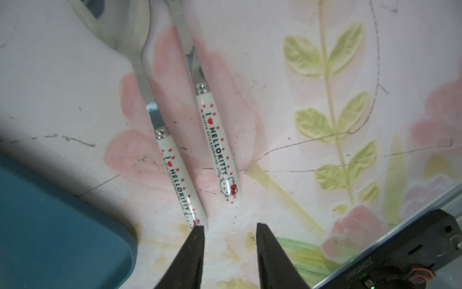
1. Suppose the image is cut down the middle and the two halves trade places. Would the spoon located at [117, 20] then sit in the right-hand half?
Yes.
2. Once the photo is flipped top to bottom, which side of the frame holds the blue tray located at [66, 247], left or right?
Left.
